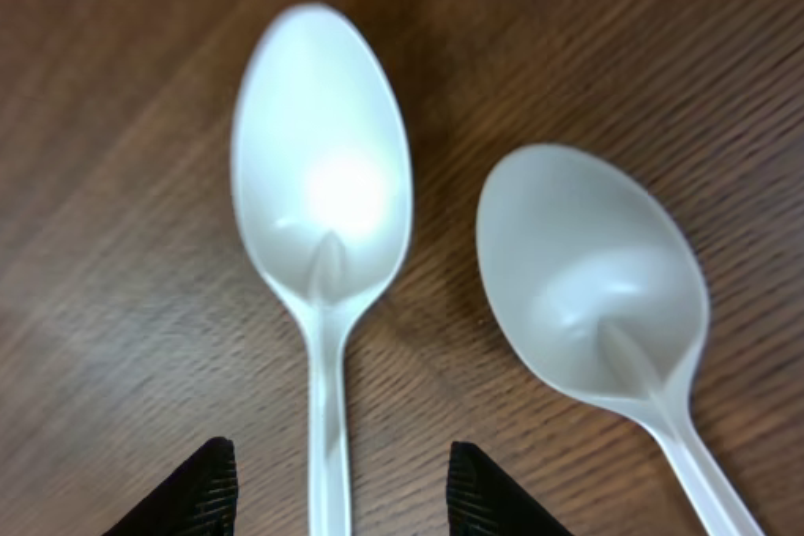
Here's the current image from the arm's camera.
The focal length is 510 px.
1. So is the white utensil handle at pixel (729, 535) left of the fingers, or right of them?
Relative to the end effector, the white utensil handle at pixel (729, 535) falls on the right.
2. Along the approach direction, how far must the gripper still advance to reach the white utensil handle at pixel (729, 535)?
Along the tool axis, the white utensil handle at pixel (729, 535) sits beyond the tool tip by 1.1 cm.
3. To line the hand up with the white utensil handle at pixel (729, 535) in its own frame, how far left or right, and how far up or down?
To line the gripper up with the white utensil handle at pixel (729, 535) in its own frame, it should move 9.0 cm to the right and 3.3 cm down.
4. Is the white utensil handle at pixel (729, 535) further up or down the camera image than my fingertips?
The white utensil handle at pixel (729, 535) is further down in the camera image.
